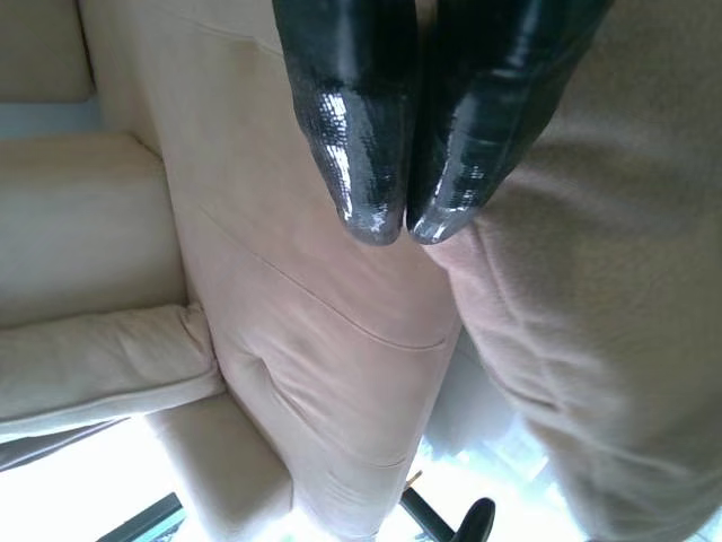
- Is pixel (x=96, y=79) less than 60 cm away from where the picture was taken? Yes or no?
- No
- Find the depth of pixel (x=316, y=317).
- About 62 cm
- Work out how far pixel (x=377, y=263) is from the camera's viewpoint.
- About 49 cm
- Give me the depth of pixel (x=609, y=254).
- About 11 cm
- Answer this for the image: pixel (x=262, y=306) closer to the camera than pixel (x=89, y=59)? Yes or no?
- Yes
- What's the distance from my viewpoint to pixel (x=220, y=174)?
- About 65 cm
- How far are pixel (x=96, y=79) and pixel (x=262, y=306) from each other?
- About 65 cm
